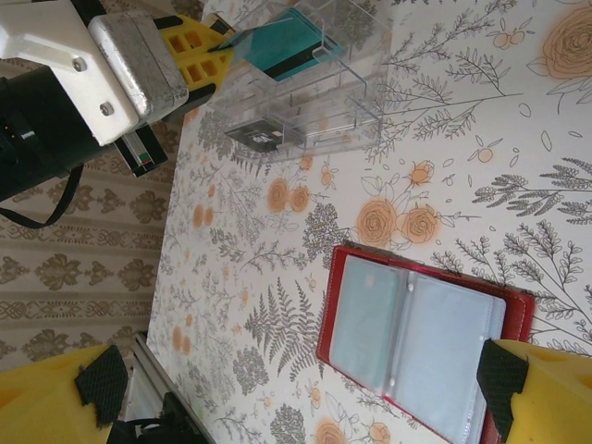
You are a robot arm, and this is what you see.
between the card holder located at (416, 338) and point (158, 72) which is further from camera
Reply in plain English. My answer is the card holder located at (416, 338).
Need the farther of point (452, 183) and the tray located at (314, 115) from the camera. Reply in plain English. It's the tray located at (314, 115).
Compare point (336, 46) with point (456, 376): which one is closer to the camera? Reply in plain English. Point (456, 376) is nearer.
